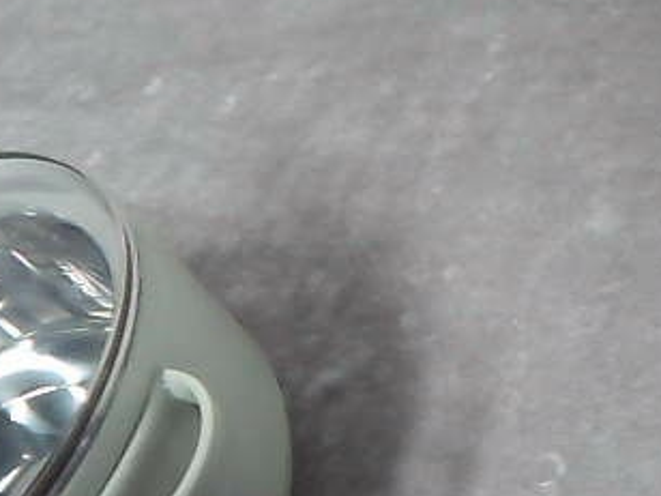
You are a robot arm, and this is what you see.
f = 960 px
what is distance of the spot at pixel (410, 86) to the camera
57 cm
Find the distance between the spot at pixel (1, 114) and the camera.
77 cm
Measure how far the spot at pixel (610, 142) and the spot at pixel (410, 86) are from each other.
14 cm
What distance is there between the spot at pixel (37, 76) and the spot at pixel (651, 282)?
54 cm
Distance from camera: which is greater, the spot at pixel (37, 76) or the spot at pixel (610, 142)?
The spot at pixel (37, 76)
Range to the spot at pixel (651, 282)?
41 cm
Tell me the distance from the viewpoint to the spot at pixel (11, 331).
45 cm
